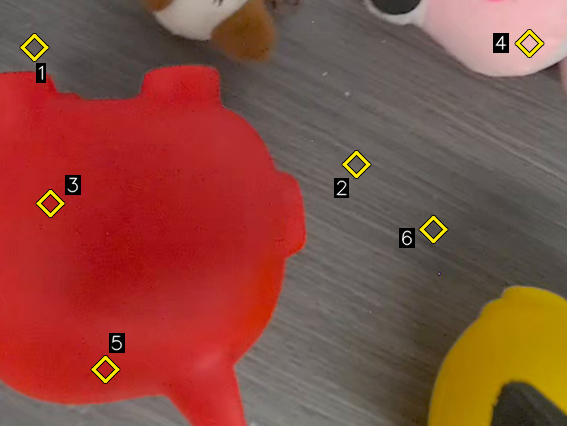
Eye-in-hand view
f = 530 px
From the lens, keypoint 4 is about 246 mm away.
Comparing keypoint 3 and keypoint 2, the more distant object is keypoint 2.
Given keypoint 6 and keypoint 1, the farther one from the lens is keypoint 6.
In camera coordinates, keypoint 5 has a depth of 154 mm.
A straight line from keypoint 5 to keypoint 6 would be 181 mm long.
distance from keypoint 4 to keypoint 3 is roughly 218 mm
